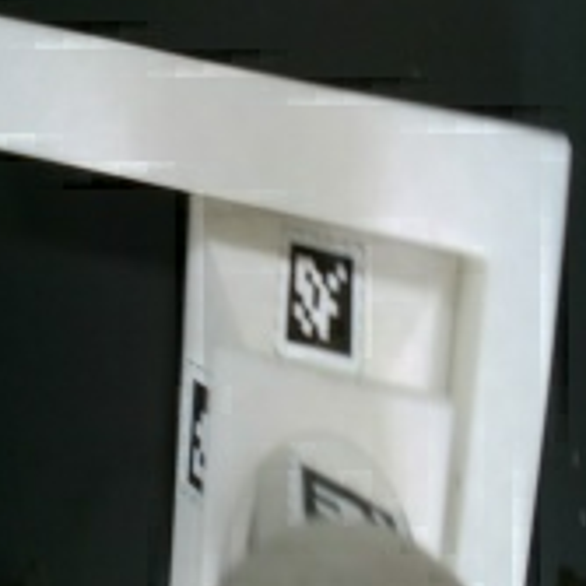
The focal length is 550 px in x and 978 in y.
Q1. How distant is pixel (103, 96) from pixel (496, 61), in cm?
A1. 12.2 cm

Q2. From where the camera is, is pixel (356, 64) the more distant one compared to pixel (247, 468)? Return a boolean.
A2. true

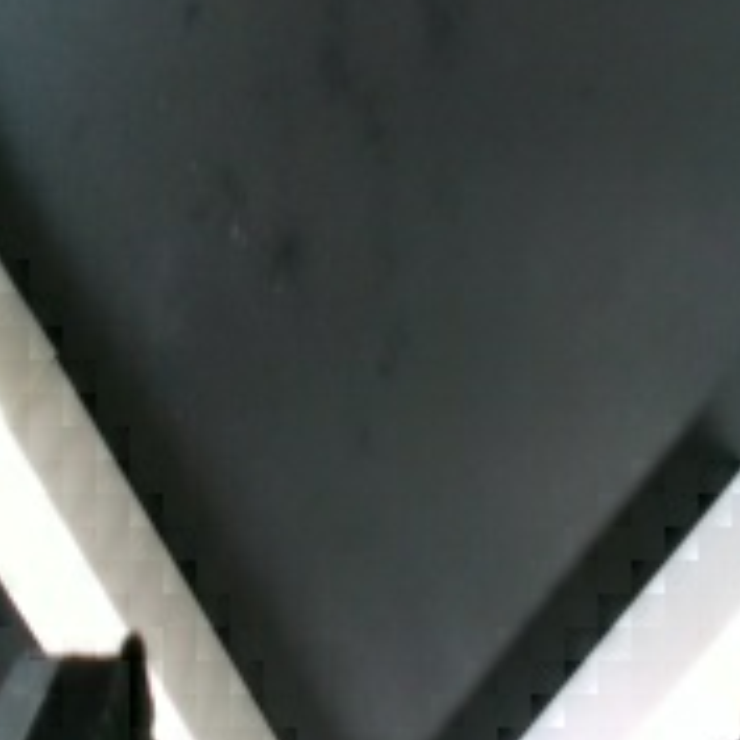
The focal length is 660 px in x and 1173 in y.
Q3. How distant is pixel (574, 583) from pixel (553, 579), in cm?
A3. 0.7 cm

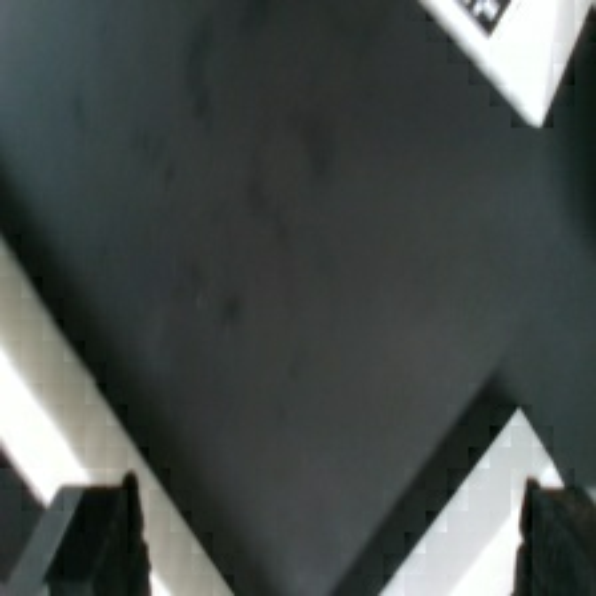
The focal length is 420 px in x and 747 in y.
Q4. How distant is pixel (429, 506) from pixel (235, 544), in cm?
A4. 10.5 cm

